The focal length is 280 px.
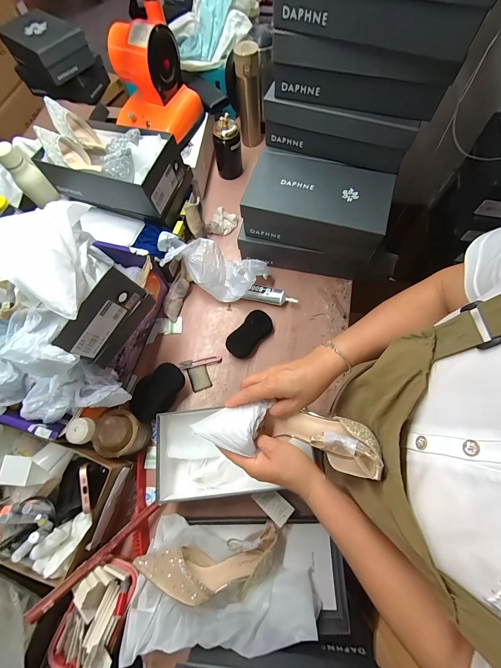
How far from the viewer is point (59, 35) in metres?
0.91

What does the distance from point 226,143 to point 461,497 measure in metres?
0.87

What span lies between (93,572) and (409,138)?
3.095ft

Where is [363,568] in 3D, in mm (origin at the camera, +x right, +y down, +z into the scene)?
(127, 264, 310)

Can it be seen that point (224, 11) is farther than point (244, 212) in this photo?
Yes

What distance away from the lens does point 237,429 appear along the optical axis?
1.220 ft

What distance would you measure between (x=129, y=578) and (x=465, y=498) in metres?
0.56

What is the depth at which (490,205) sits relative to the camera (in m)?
0.76

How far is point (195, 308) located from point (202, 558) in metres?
0.53

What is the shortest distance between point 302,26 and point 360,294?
100.3 cm

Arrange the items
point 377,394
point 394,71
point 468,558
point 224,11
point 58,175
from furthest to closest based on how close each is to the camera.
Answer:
point 224,11 → point 58,175 → point 394,71 → point 377,394 → point 468,558

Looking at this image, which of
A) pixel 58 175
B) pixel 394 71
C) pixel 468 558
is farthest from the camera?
pixel 58 175

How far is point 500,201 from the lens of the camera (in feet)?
2.42

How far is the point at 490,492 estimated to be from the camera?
0.19 metres

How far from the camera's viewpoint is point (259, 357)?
2.189 feet

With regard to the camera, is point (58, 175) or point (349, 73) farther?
point (58, 175)

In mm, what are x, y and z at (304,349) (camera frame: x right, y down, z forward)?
(131, 38, 674)

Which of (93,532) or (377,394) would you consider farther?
(93,532)

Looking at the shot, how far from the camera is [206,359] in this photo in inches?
26.13

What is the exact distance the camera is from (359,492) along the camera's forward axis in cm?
33.4

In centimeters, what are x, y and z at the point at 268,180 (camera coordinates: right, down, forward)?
(3.8, -32.7, 58.8)

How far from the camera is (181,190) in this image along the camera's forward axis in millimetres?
705

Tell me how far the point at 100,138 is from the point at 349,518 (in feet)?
3.00
